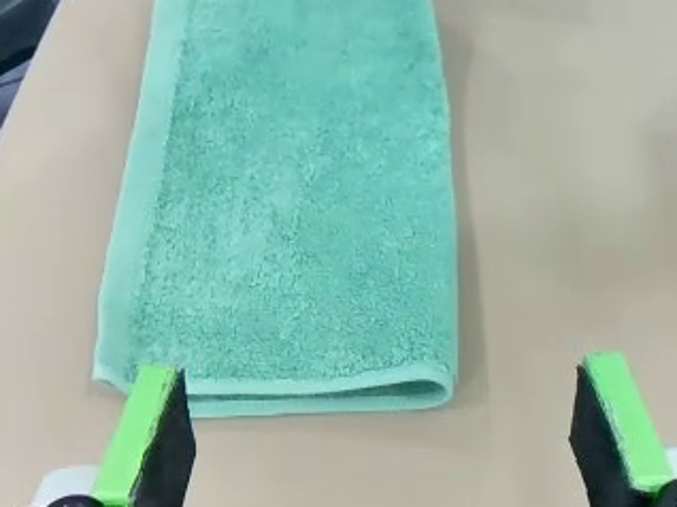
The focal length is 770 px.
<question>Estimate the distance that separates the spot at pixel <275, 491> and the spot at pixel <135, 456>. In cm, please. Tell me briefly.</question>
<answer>Somewhere around 23.7 cm.</answer>
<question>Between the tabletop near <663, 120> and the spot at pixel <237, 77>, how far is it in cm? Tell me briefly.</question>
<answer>It's about 26.2 cm.</answer>
